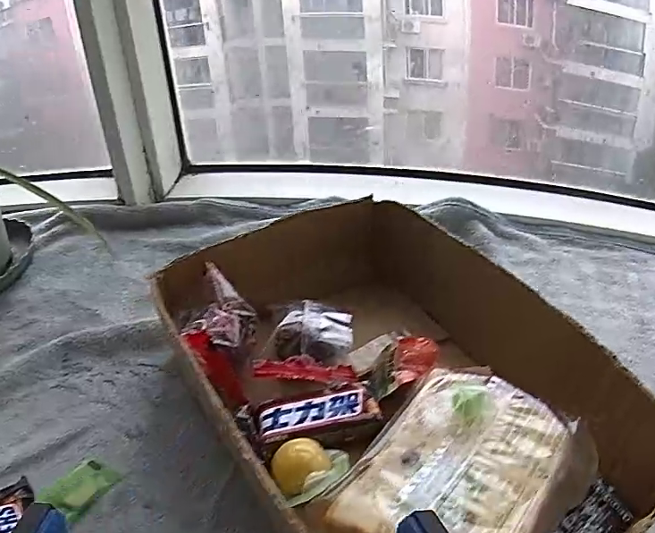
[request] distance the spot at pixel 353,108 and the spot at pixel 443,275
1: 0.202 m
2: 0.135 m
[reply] 1
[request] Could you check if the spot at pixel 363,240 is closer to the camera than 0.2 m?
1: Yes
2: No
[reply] 2
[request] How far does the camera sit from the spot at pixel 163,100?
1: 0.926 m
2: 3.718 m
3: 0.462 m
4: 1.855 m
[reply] 3
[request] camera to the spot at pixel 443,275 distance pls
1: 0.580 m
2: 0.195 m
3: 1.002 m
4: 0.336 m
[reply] 4
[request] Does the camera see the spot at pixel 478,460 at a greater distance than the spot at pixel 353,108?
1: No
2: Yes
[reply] 1
